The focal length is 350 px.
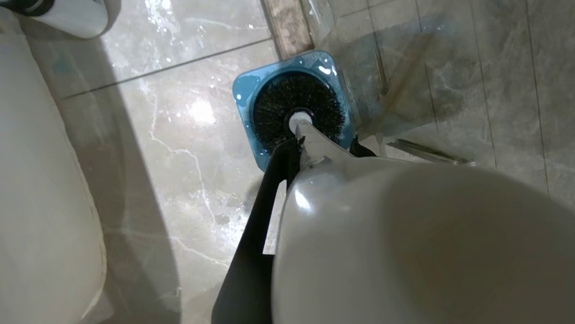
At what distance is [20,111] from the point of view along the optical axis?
0.399 m

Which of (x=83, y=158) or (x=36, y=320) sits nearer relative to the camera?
(x=36, y=320)

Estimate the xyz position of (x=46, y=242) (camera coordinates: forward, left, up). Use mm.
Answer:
(391, 273, -91)

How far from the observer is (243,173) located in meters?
0.518

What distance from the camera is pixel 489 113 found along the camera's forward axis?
53.0 centimetres

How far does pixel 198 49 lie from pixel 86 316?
1.424 ft

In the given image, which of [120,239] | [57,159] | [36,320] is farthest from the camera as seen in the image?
[120,239]

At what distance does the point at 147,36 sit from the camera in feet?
1.517

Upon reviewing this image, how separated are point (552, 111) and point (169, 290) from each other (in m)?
0.667

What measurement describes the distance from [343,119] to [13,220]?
1.136ft

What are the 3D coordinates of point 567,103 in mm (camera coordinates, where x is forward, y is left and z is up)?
(551, -448, 93)

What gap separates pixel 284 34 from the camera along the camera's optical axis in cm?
44.1

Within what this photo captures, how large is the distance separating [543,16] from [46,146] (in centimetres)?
71.2

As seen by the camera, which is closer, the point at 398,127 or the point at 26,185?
the point at 26,185

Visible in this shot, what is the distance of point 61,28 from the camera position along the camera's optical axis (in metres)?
0.395

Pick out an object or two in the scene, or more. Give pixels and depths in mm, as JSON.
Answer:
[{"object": "square blue holder", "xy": [248, 92], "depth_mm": 324}]

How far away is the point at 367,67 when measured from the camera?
19.53 inches

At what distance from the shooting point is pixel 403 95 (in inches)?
20.07
